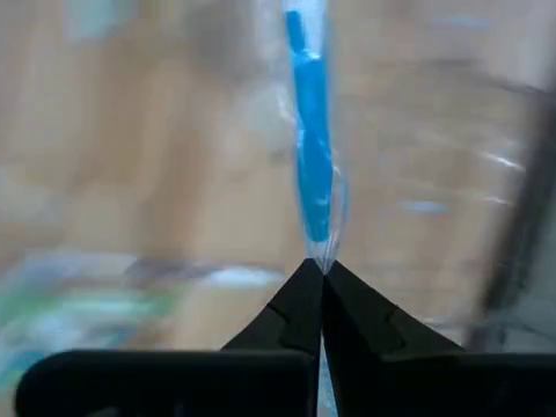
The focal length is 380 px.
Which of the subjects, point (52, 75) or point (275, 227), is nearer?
point (52, 75)

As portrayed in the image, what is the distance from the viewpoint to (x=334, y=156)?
30.6 centimetres

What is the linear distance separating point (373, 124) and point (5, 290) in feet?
0.949

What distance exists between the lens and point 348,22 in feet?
0.940

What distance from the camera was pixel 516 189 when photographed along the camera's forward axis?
38.8 cm

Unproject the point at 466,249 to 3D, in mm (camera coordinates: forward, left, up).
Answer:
(385, -195, -43)

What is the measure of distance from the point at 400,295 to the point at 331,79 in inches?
8.41

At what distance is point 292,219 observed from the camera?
0.305m

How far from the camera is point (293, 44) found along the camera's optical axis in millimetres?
274

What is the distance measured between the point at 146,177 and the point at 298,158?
0.370 feet

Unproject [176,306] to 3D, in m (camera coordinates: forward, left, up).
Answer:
(0.285, 0.076, -0.074)

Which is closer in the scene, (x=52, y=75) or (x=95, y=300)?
(x=52, y=75)

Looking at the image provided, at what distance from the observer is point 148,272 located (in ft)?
0.893

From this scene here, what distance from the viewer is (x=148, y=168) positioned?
0.257 m

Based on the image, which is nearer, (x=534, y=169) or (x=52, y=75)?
(x=52, y=75)

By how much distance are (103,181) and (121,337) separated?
0.114 meters

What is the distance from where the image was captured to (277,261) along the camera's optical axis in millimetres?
308

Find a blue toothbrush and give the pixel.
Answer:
(309, 151)
